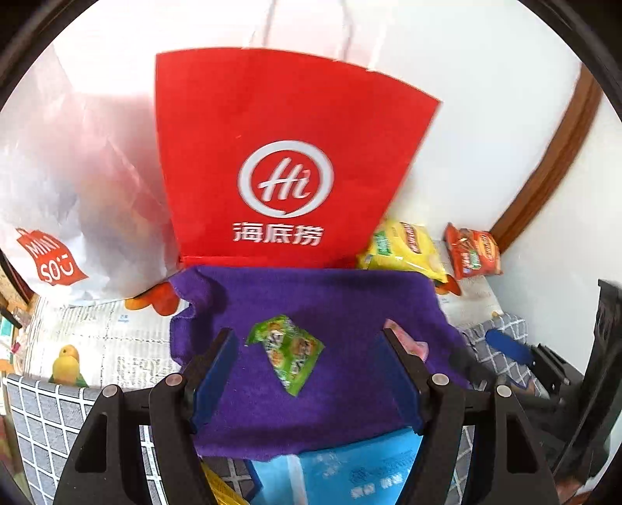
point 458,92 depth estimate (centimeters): 21.6
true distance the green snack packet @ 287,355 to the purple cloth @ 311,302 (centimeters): 10.0
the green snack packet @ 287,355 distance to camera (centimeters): 22.1
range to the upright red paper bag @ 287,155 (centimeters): 18.6
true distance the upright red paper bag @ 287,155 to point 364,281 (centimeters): 20.4
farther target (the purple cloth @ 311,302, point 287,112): purple cloth @ 311,302
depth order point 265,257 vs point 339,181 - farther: point 265,257
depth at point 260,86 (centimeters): 13.2
